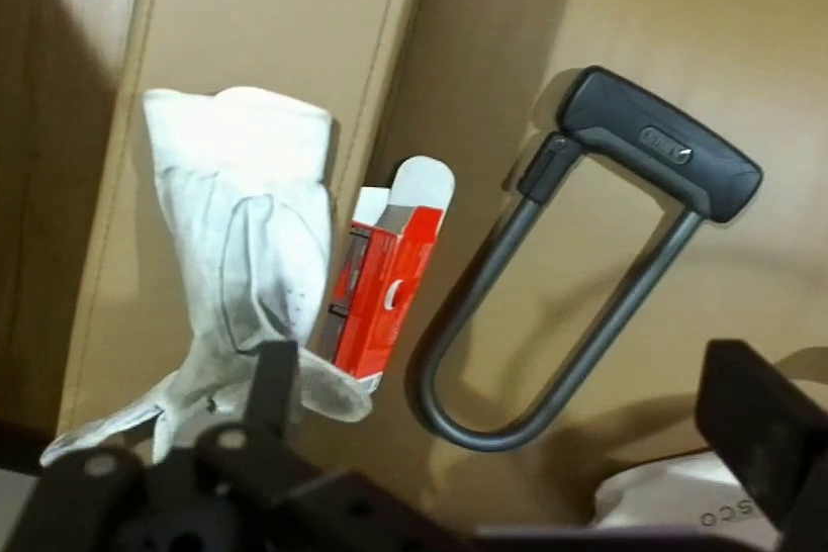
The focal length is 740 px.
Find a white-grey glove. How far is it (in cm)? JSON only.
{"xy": [249, 235], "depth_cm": 27.7}
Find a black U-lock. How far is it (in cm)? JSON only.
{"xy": [657, 144], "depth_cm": 49.0}
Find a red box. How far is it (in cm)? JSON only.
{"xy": [387, 286], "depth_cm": 51.8}
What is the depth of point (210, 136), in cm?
28.0
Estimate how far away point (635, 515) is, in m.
0.559
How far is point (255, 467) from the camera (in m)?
0.110
